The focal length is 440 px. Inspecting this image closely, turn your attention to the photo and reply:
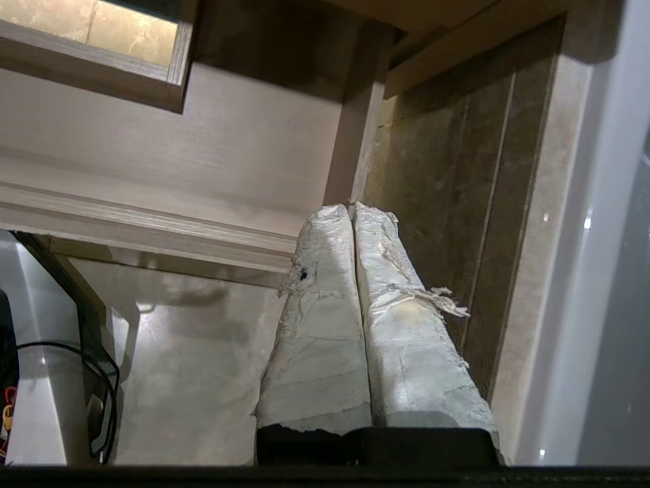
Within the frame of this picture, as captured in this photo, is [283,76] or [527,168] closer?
[527,168]

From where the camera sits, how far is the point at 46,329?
0.62 meters

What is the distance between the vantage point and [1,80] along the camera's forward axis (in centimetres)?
50.0

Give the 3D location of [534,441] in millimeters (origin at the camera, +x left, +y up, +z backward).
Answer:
(-190, -179, -393)

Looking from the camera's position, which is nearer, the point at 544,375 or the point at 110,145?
the point at 544,375

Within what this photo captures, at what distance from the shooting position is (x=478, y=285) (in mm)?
462

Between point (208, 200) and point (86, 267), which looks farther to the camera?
point (86, 267)

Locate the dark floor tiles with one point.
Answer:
[453,190]

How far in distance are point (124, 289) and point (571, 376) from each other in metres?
0.77

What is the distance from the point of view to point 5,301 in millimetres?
581

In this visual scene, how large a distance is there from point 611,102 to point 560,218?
112 mm

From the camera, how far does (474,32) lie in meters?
0.48

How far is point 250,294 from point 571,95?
72.6cm

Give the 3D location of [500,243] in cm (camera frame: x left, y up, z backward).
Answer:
(-17.6, 0.0, -43.9)

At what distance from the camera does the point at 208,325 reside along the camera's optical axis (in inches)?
36.75

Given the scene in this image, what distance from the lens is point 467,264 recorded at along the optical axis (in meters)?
0.49

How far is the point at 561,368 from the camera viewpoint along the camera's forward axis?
0.39m

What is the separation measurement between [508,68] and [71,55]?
45.7cm
